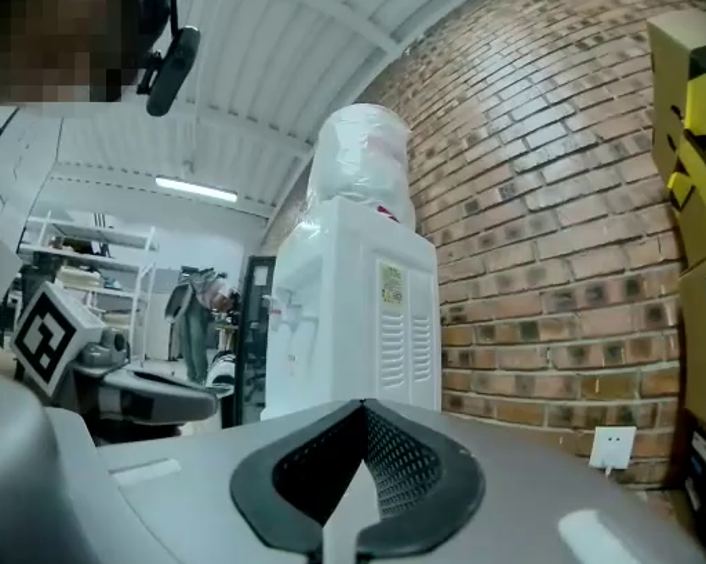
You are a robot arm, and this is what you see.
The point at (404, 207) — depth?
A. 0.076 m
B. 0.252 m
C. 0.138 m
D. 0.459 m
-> D
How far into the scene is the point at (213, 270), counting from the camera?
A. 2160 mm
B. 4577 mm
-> A
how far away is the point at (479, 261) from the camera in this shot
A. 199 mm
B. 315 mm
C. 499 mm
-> C
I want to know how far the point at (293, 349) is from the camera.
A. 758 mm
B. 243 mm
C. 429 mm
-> C
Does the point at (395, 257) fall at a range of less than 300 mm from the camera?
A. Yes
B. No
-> B
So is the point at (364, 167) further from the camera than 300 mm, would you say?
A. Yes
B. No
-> A
